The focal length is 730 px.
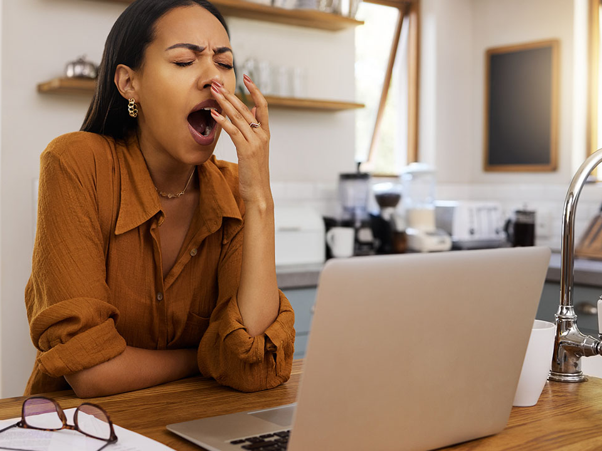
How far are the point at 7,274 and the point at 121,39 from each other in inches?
65.9

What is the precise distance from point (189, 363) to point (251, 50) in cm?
231

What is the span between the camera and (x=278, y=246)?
10.0ft

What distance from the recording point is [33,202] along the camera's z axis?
279cm

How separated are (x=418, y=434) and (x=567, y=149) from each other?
3.41 m

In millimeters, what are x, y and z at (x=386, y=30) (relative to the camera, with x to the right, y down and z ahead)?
(509, -1164, 4343)

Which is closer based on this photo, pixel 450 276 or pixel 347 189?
pixel 450 276

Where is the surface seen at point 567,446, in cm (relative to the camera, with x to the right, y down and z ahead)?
(33, 28, 92)

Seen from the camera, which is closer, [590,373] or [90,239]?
[90,239]

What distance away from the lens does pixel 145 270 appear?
4.63ft

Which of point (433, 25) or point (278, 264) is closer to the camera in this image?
point (278, 264)

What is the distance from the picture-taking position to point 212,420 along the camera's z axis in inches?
38.0

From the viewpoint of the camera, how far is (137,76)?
4.60ft

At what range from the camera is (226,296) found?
1.39m

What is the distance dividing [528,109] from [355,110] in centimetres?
104

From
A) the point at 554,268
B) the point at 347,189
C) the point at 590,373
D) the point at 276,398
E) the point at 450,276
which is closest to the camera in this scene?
the point at 450,276

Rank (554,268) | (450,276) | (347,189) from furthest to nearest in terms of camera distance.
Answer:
(347,189) > (554,268) > (450,276)

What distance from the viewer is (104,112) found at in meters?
1.47

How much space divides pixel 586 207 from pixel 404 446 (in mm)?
3197

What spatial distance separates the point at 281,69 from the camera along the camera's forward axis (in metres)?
3.34

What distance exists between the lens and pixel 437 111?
14.0 ft

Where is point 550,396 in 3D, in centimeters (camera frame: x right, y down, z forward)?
(40, 27, 118)

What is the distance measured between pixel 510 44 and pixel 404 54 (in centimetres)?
60
